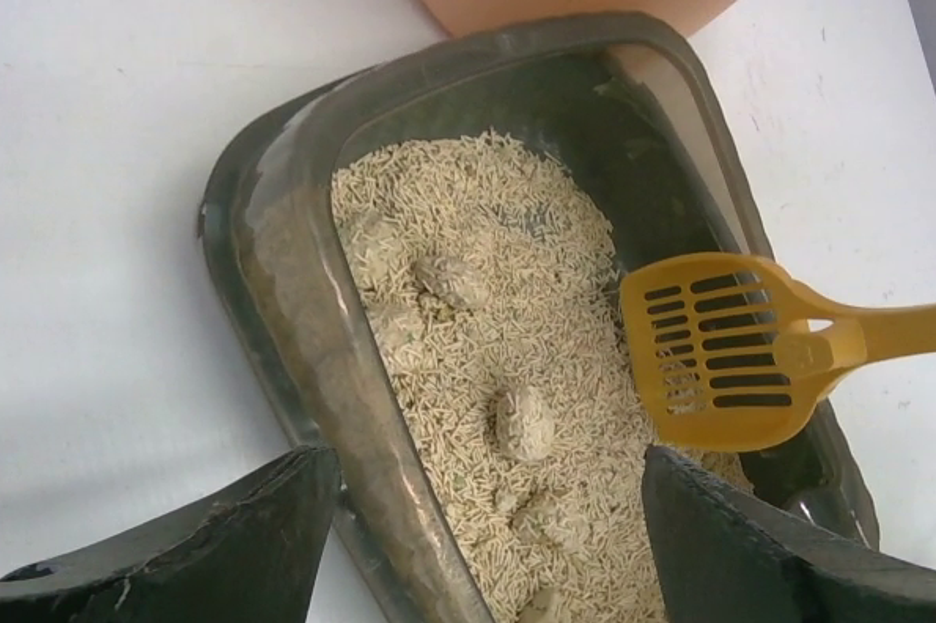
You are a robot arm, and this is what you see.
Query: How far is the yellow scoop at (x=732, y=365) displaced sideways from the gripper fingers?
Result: 5in right
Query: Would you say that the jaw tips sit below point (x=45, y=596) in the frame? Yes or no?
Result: no
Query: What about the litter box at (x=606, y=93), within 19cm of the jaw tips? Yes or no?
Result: no
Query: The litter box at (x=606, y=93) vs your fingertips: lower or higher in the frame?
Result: higher
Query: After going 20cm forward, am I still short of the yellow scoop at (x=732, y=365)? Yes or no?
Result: no
